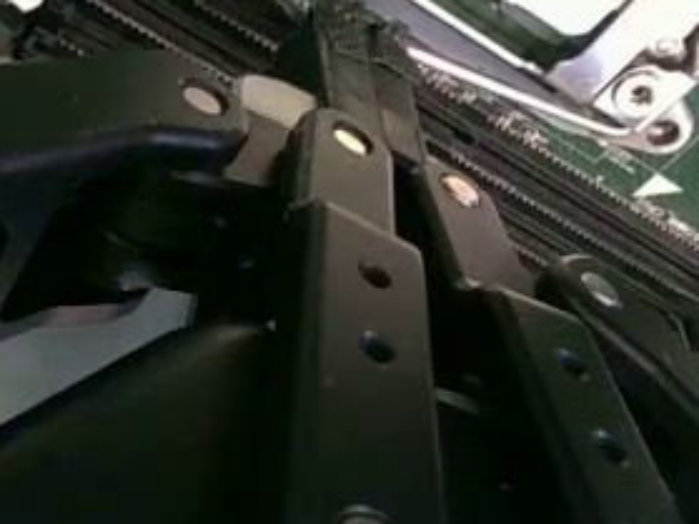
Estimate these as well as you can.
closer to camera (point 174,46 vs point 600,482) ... Point 600,482
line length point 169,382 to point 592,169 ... 12.1 cm
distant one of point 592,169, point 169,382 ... Point 592,169
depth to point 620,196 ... 18.7 cm
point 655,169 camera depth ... 18.2 cm
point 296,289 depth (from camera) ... 8.8 cm
